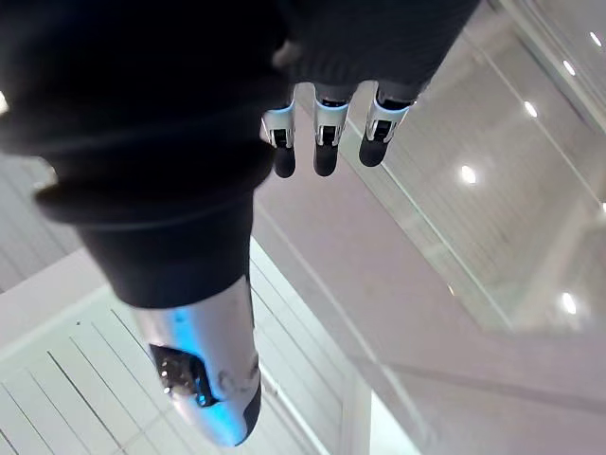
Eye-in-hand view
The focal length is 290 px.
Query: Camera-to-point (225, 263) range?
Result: Roughly 5.8 cm from the viewpoint.
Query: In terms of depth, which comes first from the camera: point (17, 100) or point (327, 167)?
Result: Point (17, 100).
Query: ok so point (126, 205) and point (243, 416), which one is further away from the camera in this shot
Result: Point (243, 416) sits farther back.
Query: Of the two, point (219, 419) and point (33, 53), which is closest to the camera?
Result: Point (33, 53) sits closer.
